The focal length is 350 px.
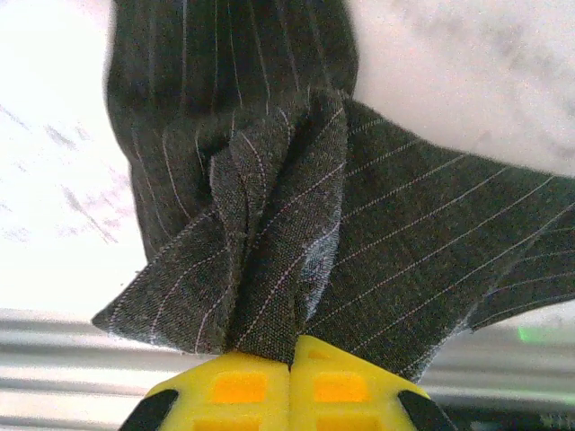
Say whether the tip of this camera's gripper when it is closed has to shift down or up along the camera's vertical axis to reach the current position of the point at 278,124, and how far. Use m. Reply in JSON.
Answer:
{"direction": "up", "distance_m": 0.067}

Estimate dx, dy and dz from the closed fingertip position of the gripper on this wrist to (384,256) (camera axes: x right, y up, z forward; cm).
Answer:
(3.9, 2.0, 5.2)

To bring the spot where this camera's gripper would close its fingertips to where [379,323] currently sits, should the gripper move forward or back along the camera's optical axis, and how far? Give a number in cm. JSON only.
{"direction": "forward", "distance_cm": 4.9}

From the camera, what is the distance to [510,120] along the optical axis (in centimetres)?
14.3

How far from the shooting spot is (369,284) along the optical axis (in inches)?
5.67

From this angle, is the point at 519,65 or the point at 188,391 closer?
the point at 188,391

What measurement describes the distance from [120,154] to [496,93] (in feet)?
0.537

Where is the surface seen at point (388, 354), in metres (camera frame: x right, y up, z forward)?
(0.040, -0.054, 0.141)

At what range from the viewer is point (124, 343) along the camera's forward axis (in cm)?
19.4

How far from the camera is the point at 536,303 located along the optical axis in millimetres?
157

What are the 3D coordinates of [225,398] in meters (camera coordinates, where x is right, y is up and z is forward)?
(-0.012, -0.035, 0.069)

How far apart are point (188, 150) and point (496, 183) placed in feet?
0.421

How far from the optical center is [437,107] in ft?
0.473

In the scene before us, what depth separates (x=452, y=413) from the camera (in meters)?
0.185

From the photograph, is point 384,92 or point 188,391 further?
point 384,92

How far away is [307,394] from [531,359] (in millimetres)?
170

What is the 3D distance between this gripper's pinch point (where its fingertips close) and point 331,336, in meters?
0.053

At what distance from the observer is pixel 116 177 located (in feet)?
0.544

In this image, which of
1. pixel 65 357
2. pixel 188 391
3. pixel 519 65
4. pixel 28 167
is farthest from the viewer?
pixel 65 357

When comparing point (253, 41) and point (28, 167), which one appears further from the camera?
point (28, 167)

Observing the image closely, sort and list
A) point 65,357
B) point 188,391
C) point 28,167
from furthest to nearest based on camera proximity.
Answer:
point 65,357, point 28,167, point 188,391

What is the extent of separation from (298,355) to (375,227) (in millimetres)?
81

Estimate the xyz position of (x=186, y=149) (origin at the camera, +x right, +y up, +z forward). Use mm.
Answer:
(-40, 27, 138)

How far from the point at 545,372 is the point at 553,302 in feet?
0.152

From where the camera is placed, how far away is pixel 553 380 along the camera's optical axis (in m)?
0.178

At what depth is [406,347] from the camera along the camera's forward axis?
14.2 cm

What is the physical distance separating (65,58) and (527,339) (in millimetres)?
252
